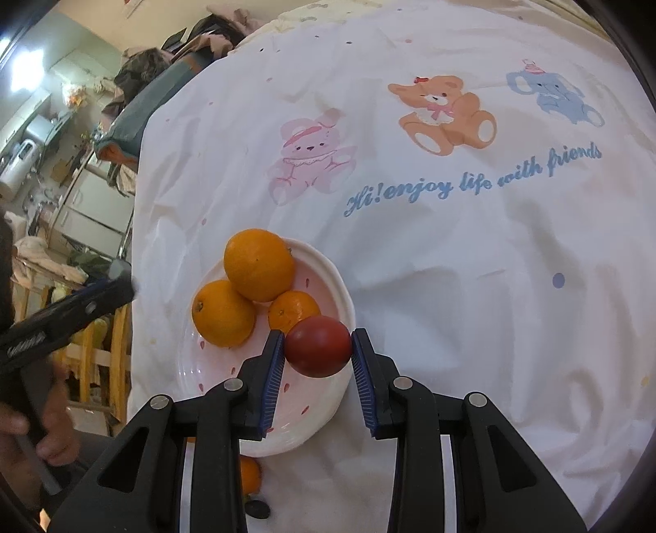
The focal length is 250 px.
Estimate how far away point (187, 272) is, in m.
0.288
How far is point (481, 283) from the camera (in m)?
0.141
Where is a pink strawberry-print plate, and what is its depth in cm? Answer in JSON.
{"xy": [308, 402], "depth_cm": 17.6}
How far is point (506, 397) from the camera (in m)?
0.112
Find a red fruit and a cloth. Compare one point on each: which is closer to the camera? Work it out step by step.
Red fruit: at (317, 345), depth ≈ 10.4 cm
Cloth: at (497, 263), depth ≈ 14.1 cm
Compare the depths: 10.4 < 14.1
Closer: red fruit
